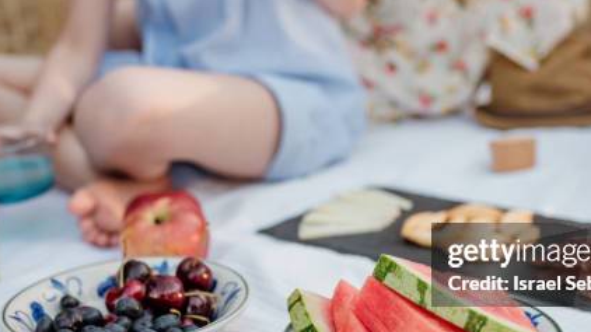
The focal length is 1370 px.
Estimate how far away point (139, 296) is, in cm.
101.2
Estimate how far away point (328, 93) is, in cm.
156.9
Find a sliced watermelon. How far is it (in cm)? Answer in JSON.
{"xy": [464, 315], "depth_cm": 88.5}
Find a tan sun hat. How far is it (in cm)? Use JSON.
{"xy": [552, 90], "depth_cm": 169.3}
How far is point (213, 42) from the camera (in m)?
1.51
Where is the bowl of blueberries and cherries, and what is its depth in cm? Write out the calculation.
Pixel: (125, 315)
Edges: (4, 329), (245, 299)
Size in pixels = sqrt((245 - 4)^2 + (329 - 299)^2) = 243 px
Actual size: about 17.8 cm
Depth = focal length * actual size / size in pixels = 1370 * 17.8 / 243 = 100.4 cm
